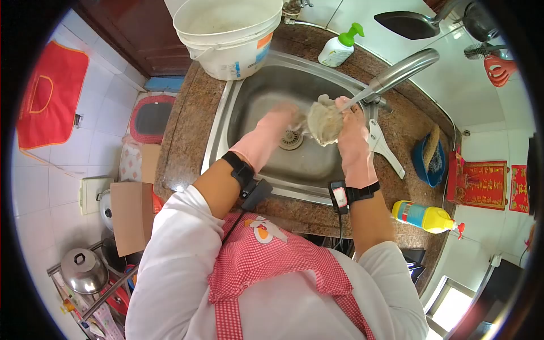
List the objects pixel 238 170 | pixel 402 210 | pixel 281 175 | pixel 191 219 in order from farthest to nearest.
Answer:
pixel 281 175
pixel 402 210
pixel 238 170
pixel 191 219

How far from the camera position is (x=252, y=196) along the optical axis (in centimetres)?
30.8

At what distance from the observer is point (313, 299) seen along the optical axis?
15.2 cm

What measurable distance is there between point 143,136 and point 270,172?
49.25 inches

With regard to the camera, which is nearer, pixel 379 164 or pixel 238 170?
pixel 238 170

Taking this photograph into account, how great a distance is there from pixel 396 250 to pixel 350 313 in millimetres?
159

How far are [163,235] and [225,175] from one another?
0.14 metres

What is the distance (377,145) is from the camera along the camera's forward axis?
17.61 inches

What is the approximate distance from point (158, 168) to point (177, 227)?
27.2cm

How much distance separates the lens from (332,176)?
0.56m

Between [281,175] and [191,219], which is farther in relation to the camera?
[281,175]

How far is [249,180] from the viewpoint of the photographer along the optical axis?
0.31m

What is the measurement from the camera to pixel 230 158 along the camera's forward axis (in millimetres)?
299

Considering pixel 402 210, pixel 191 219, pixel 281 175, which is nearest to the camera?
pixel 191 219

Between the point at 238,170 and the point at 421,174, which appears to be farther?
the point at 421,174

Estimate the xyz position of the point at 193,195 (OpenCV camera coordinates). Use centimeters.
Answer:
(-12.3, 2.6, 23.5)

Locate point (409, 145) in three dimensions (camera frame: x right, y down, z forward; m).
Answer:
(0.482, -0.116, 0.482)

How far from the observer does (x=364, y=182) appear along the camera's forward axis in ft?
0.97

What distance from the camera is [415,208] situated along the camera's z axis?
0.37 m

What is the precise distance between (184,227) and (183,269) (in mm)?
59

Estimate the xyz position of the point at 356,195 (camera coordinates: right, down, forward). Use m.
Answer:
(0.157, 0.036, 0.313)

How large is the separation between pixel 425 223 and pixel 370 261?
9.69 inches

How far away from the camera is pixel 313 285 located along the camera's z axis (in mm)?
172
